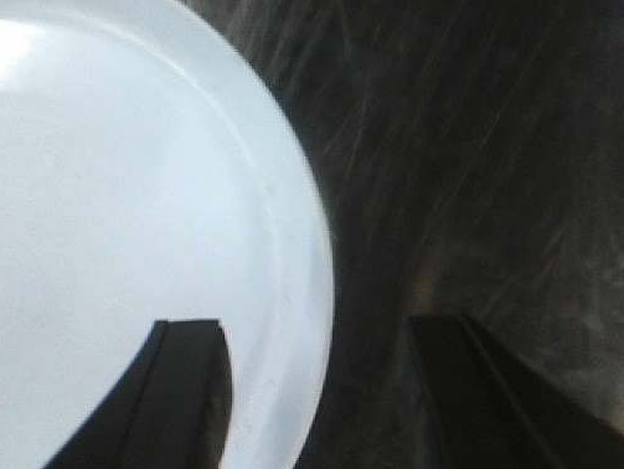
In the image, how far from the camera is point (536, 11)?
182mm

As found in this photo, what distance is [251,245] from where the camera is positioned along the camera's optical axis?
7.20 inches

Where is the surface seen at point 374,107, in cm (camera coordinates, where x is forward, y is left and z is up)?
(18.3, -1.8, 3.8)

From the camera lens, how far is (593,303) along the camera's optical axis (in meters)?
0.18

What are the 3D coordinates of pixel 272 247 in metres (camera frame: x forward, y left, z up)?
(0.183, 0.012, -0.004)

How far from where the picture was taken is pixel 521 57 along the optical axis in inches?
7.14

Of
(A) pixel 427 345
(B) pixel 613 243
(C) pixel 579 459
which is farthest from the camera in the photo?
(B) pixel 613 243

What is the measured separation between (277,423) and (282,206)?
61mm

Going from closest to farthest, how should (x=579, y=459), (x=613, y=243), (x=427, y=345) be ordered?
1. (x=579, y=459)
2. (x=427, y=345)
3. (x=613, y=243)

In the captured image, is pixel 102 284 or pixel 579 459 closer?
pixel 579 459

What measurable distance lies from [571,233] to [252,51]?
107 millimetres

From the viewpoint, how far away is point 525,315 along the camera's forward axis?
17.9 cm

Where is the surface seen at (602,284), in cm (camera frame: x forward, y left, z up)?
(17.8, -8.1, -1.4)

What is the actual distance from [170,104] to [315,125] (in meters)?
0.04

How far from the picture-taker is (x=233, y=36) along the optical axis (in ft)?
0.61

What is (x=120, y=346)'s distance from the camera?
18.1 centimetres

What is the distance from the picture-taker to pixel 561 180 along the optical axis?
0.18m

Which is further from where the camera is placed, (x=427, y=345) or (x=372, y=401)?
(x=372, y=401)

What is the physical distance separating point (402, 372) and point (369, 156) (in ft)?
0.21

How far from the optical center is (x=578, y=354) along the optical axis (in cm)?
17.8

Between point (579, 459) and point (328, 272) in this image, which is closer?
point (579, 459)

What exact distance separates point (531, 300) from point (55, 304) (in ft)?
0.45

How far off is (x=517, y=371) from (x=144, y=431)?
5.3cm
